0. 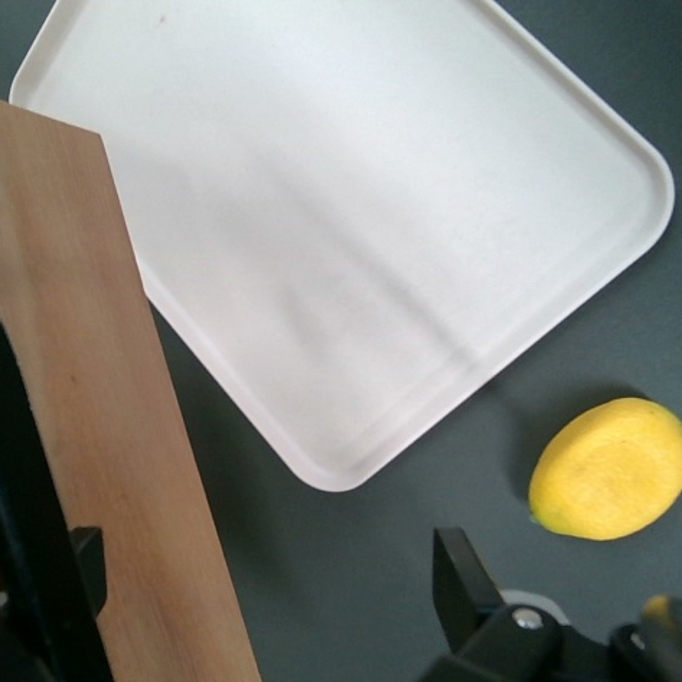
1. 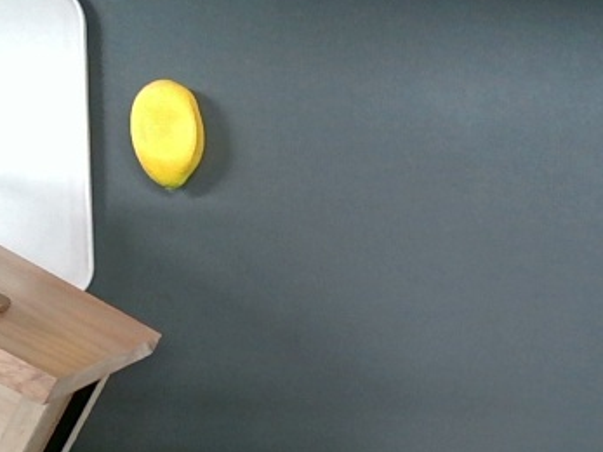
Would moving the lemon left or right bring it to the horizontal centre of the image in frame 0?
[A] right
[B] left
[B]
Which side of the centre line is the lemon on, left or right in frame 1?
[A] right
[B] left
[B]
